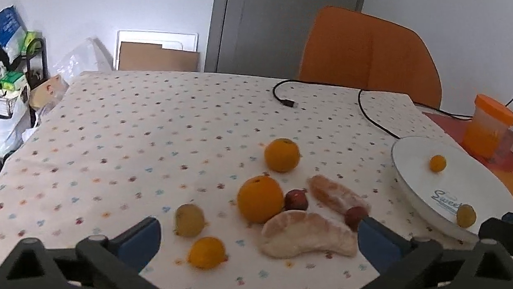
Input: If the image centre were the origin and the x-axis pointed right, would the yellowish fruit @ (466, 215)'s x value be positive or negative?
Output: positive
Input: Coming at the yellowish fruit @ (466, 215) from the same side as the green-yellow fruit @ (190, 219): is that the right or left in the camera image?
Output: left
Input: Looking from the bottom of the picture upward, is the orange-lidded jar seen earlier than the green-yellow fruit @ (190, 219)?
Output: no
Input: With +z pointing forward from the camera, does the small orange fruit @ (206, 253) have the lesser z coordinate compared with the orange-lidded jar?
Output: yes
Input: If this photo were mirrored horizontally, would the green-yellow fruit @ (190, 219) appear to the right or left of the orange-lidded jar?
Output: right
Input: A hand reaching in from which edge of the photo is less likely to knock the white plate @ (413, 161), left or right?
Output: left
